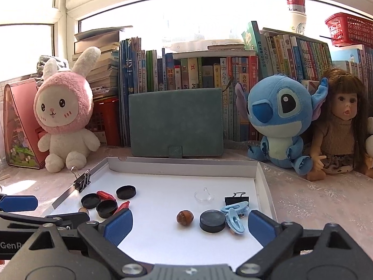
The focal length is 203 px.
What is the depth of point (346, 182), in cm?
31.5
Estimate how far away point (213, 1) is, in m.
0.550
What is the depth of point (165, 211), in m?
0.284
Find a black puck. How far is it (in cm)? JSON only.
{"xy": [212, 220], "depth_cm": 24.6}
